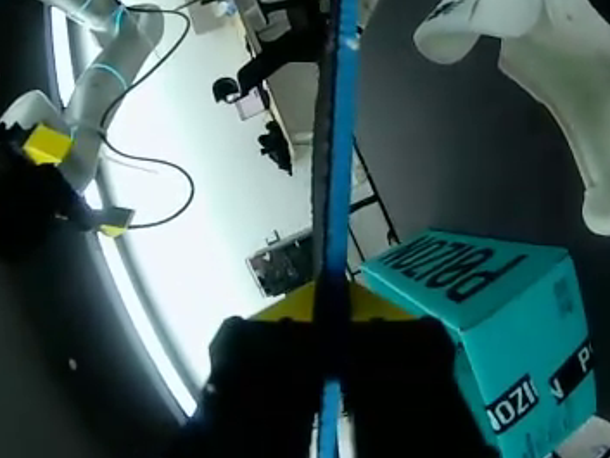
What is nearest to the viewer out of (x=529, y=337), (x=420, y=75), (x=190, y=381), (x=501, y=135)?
(x=529, y=337)

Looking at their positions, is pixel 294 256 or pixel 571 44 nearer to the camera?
pixel 571 44

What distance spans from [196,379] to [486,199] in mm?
3401

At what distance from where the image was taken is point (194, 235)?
3087mm

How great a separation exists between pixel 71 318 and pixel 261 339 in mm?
3492

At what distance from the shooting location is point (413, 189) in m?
0.700

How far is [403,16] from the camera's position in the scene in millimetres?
431

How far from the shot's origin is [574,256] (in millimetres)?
318

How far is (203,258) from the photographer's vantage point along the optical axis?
310.8 cm

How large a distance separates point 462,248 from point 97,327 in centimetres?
323.1

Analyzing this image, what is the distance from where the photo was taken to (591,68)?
0.435 feet

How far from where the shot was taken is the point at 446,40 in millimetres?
155

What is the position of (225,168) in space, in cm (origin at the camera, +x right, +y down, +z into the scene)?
(-68.5, -50.4, 305.2)

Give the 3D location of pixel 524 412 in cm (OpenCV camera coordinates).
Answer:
(23.8, 22.5, 32.3)

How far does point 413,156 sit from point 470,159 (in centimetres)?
18.6

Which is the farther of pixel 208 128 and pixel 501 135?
pixel 208 128

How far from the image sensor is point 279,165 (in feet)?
9.441

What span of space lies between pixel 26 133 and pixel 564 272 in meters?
0.519

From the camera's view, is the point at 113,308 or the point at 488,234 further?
the point at 113,308

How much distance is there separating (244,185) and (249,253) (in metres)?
0.580

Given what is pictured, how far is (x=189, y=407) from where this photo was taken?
2919 millimetres

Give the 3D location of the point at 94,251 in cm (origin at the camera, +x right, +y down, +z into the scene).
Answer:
(-174.1, 26.5, 267.3)

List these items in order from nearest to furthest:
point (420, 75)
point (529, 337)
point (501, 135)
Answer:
point (529, 337)
point (501, 135)
point (420, 75)
